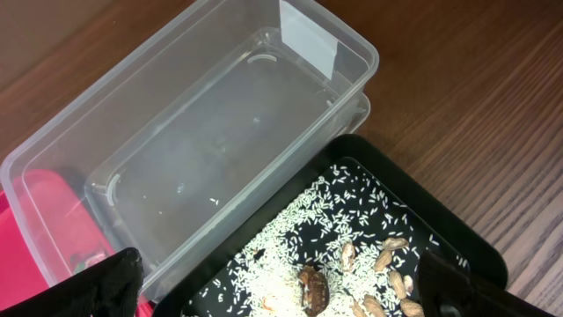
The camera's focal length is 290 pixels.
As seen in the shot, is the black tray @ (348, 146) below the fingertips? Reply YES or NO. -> NO.
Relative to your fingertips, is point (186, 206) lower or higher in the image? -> Higher.
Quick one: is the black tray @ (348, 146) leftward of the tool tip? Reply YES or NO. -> NO.
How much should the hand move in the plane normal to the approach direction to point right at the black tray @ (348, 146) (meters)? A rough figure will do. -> right 0.07 / down 0.04
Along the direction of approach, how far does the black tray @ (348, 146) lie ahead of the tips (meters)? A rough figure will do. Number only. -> 0.20
